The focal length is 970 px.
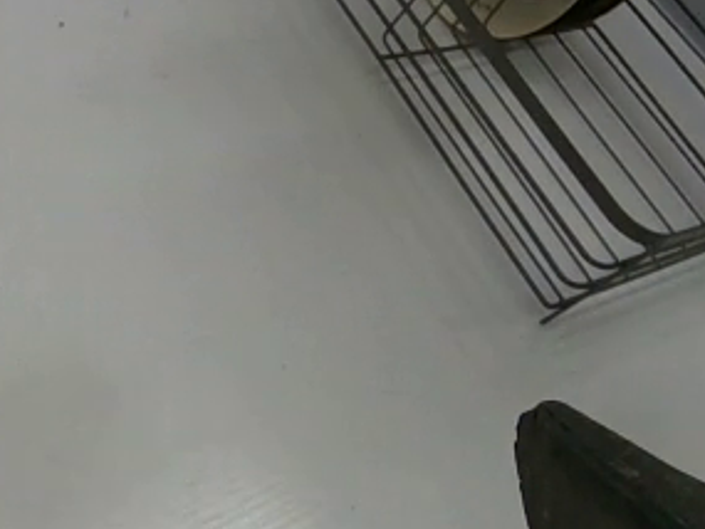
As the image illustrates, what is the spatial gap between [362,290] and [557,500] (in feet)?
1.321

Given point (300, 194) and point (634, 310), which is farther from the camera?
point (634, 310)

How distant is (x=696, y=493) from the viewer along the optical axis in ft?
0.339

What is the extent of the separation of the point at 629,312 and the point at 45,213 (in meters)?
0.350

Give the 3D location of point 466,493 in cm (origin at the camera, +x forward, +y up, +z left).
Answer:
(48.2, -11.4, -5.6)

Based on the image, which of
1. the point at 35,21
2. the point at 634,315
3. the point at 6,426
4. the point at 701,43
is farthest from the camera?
the point at 701,43

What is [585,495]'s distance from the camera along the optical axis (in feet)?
0.386

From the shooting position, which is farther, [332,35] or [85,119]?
[332,35]

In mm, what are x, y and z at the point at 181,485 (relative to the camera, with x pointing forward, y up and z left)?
(426, -99, 77)

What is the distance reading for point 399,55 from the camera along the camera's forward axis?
0.649 meters

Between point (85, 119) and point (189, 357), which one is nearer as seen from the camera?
point (189, 357)

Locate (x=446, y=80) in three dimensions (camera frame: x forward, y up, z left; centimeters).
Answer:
(66.1, 12.3, -6.2)

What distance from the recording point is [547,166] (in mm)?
650

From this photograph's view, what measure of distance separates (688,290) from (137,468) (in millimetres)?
385

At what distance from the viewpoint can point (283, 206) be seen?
542 millimetres

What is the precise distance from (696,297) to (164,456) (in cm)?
37.2

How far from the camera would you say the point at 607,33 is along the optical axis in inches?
30.43

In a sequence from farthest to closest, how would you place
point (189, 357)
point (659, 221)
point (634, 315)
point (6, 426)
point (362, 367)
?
point (659, 221) > point (634, 315) > point (362, 367) > point (189, 357) > point (6, 426)

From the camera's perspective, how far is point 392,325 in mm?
524

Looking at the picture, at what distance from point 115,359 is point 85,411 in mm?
31

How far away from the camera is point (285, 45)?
0.619 metres

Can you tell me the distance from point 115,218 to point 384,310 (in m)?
0.152

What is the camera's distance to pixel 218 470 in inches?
17.20
